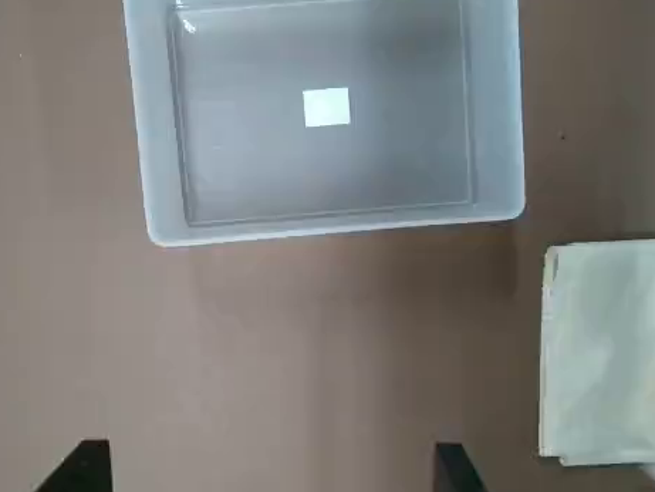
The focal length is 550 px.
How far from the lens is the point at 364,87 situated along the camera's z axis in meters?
0.57

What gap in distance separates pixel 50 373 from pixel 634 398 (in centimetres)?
62.4

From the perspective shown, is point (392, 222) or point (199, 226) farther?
point (199, 226)

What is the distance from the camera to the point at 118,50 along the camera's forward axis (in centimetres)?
55.1

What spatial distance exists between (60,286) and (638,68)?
2.080ft

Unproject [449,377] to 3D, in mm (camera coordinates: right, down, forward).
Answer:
(130, 141, 588)

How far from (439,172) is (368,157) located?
75 millimetres

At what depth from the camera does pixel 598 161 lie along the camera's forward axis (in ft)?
1.91

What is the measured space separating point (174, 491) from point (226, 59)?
46.1 centimetres

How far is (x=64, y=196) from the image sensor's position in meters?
0.56

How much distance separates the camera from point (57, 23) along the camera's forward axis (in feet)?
1.79

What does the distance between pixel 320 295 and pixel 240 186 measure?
13.9cm

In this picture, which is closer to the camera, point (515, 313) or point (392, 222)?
point (392, 222)

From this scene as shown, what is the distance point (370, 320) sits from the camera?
581 mm

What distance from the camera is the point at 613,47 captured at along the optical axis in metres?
0.57

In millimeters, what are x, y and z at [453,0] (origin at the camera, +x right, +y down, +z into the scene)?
(126, -245, 566)

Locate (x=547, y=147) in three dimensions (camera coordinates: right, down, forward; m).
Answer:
(0.225, -0.101, 0.577)

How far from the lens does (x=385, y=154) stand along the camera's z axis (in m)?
0.57

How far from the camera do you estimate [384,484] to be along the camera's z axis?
0.59 meters

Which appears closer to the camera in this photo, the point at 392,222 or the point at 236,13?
the point at 392,222

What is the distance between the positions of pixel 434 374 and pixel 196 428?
261mm
